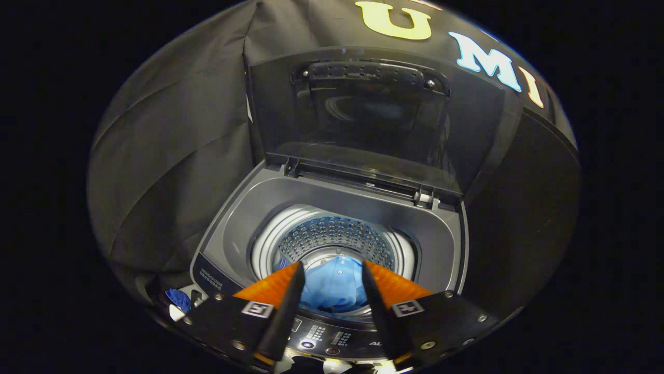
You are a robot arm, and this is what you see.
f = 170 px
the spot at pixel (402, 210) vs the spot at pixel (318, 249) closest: the spot at pixel (402, 210)
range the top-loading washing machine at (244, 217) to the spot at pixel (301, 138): 17.6cm
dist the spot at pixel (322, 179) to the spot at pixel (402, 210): 13.3cm
